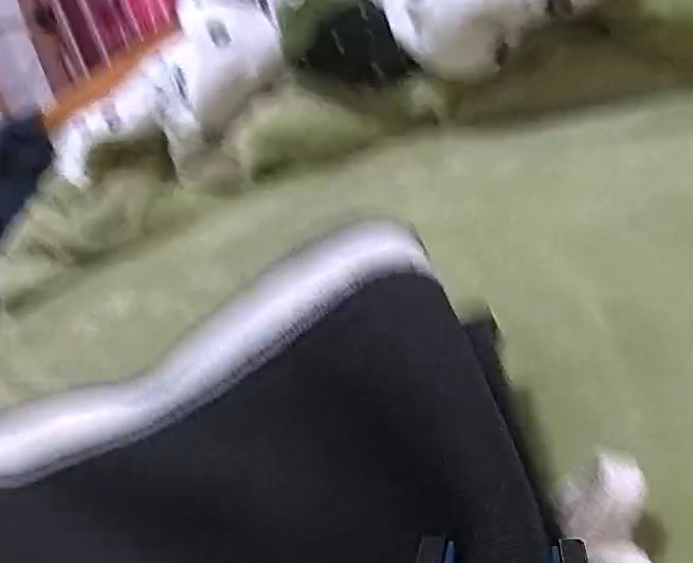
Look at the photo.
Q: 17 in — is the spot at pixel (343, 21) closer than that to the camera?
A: Nope.
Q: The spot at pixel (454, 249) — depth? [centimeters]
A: 43.2 cm or so.
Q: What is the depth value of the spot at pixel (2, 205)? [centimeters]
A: Its depth is about 114.1 cm.
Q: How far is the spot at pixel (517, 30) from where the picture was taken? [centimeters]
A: The spot at pixel (517, 30) sits about 60.0 cm away.
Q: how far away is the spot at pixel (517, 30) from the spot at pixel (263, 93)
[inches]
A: About 13.4 in, straight-line.
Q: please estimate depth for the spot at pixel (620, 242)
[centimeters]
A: That's 35.1 cm.
